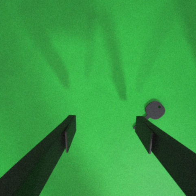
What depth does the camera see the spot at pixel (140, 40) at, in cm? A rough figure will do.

around 17 cm

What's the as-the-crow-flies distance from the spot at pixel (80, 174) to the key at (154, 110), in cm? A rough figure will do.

around 16 cm

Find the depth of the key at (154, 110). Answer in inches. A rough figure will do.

around 7 in

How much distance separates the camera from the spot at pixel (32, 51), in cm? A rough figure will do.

around 21 cm

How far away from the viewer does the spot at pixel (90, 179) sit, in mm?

around 191 mm

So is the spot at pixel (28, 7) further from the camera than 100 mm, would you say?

yes

